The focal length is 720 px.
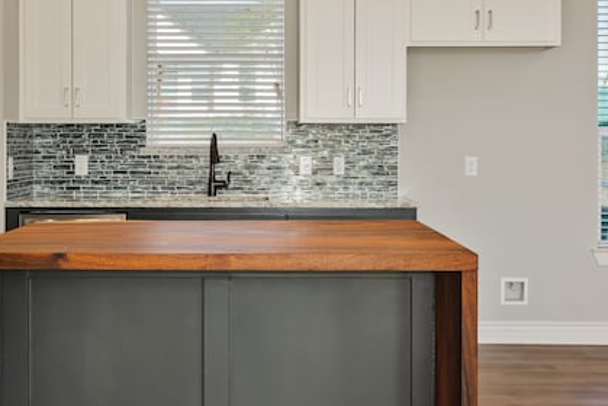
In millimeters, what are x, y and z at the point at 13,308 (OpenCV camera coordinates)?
(-894, 324, 2196)

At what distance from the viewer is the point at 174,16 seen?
4.43m

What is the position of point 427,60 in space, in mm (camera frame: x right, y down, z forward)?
(755, -877, 4447)

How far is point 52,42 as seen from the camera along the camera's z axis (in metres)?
4.08

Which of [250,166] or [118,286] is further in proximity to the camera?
[250,166]

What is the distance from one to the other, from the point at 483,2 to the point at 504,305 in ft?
6.04

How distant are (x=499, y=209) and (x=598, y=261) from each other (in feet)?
2.24

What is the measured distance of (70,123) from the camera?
14.2 ft

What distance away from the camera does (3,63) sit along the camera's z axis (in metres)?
3.88

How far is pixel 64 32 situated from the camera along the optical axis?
13.4ft

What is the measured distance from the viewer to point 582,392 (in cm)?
358

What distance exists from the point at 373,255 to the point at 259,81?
266cm

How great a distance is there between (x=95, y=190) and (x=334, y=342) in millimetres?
2608

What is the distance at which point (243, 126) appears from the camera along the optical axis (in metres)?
4.49

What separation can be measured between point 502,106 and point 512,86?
138 mm

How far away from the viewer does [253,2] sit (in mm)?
4442

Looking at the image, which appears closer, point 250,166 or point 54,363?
point 54,363

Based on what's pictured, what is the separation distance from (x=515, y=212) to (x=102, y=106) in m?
2.59

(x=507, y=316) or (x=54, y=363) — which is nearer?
(x=54, y=363)

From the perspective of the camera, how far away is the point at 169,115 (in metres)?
4.48

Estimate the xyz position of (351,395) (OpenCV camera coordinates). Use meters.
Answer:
(0.15, 0.60, 2.29)
